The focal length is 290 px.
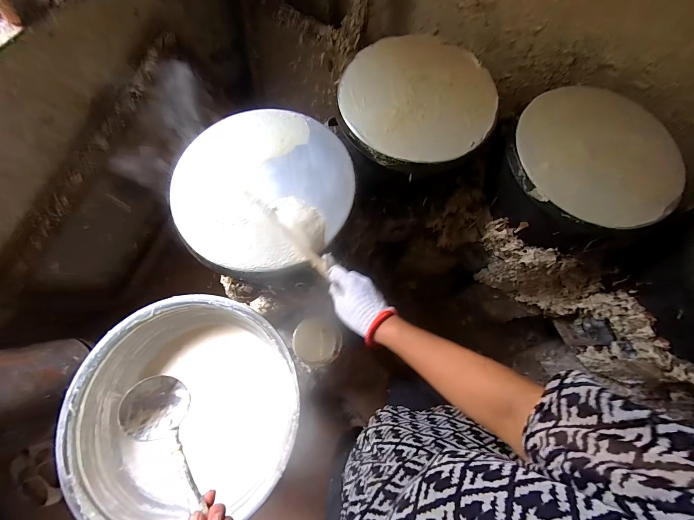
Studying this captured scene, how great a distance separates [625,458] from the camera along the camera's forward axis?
0.628ft

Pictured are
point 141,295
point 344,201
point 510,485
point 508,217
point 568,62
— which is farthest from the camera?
point 141,295

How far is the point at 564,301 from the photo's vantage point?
919 millimetres

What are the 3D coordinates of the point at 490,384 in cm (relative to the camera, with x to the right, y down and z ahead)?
(17.3, 15.0, 35.5)

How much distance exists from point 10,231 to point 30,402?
52.1 centimetres

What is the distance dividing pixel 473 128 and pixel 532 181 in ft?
0.583

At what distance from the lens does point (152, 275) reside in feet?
4.591

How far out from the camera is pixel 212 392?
2.687ft

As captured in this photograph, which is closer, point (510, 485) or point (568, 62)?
point (510, 485)

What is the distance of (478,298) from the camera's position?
1333 mm

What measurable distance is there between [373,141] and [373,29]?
2.116ft

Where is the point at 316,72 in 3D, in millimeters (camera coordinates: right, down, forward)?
(-115, -703, 1103)

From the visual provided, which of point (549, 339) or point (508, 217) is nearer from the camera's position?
point (508, 217)

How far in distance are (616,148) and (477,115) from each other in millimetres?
340

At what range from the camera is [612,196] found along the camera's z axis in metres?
0.684

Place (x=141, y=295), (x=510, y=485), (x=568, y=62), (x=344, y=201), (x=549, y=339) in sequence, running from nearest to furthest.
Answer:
(x=510, y=485) → (x=344, y=201) → (x=568, y=62) → (x=549, y=339) → (x=141, y=295)

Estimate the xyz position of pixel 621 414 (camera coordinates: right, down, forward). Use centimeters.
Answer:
(20.0, 11.2, 21.5)

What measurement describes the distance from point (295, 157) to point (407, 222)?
0.450 metres

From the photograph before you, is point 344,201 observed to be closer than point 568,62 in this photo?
Yes

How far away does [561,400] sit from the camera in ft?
0.869

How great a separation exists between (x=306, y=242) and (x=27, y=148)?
960 mm

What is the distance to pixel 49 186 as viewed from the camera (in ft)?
3.057

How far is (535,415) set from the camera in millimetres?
284
